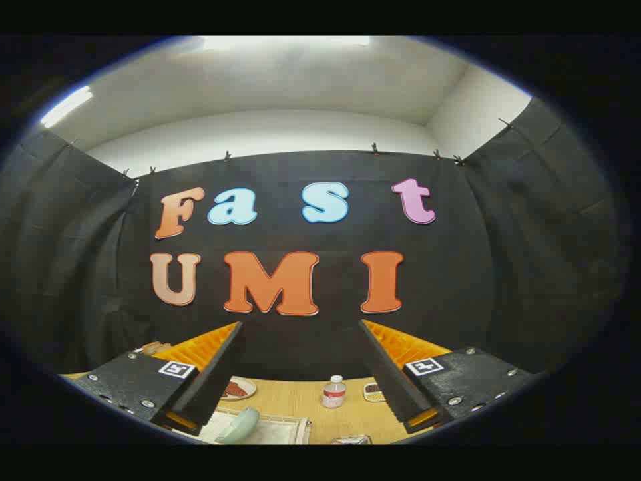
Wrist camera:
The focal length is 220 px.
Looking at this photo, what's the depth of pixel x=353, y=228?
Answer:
876 millimetres
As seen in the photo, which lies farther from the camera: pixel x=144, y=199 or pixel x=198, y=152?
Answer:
Pixel x=198, y=152
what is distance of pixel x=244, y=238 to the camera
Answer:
858 millimetres
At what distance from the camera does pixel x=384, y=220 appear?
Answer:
885 millimetres
